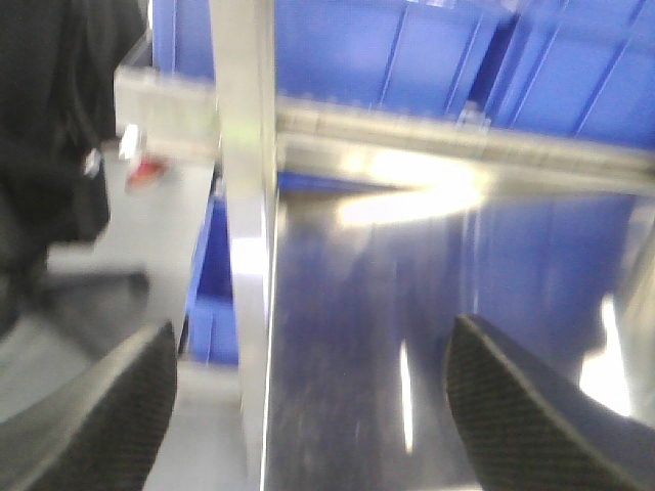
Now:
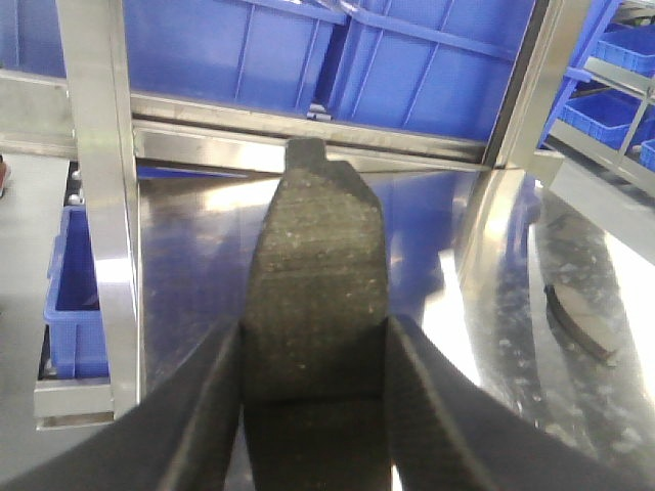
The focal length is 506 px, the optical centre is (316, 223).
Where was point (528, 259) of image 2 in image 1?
out of view
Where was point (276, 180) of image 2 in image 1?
[419, 193]
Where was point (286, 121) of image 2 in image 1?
[434, 129]
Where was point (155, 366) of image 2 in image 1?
[282, 402]
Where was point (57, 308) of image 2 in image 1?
[197, 299]
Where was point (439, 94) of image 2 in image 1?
[621, 102]
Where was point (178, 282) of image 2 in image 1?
[310, 307]
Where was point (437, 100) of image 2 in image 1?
[618, 109]
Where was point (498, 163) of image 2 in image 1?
out of view
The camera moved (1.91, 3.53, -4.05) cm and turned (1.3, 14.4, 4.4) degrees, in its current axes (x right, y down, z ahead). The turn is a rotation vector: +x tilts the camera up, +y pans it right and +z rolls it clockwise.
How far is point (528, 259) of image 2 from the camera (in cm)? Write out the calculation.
Match in image 1: out of view, so can't triangulate
Depth by eye: about 62.7 cm
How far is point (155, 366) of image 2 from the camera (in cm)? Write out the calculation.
Match in image 1: (282, 402)
Lens distortion: small
Without the rotation = (282, 402) rotated by (-1.3, -14.4, -4.4) degrees = (164, 431)
Parallax in y = 431 - 366 = 65 px
Pixels from centre = 431 - 223 = 208 px
Depth = (focal length * move down - pixels from centre * move ahead) / parallax = (506 * 3.53 - 208 * (-4.05)) / 65 = (1786.18 - (-842.4)) / 65 = 2628.58 / 65 = 40.4 cm
